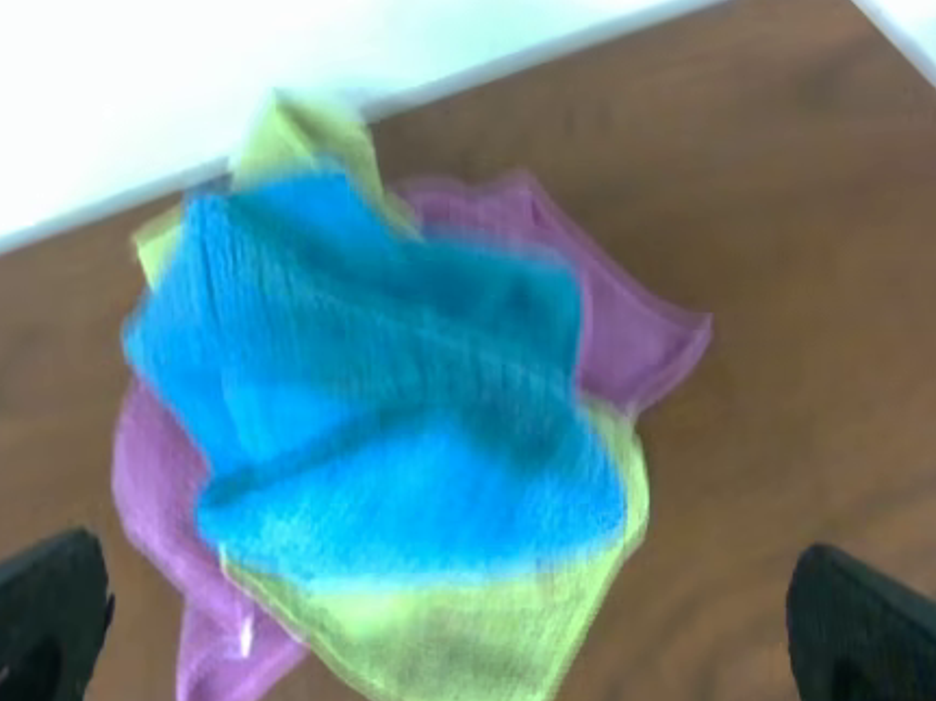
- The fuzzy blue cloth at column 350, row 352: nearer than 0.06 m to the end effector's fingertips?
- No.
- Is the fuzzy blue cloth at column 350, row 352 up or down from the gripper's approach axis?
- Down.
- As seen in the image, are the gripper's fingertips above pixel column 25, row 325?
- No.
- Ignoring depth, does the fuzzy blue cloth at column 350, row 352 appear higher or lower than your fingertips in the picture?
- Higher.
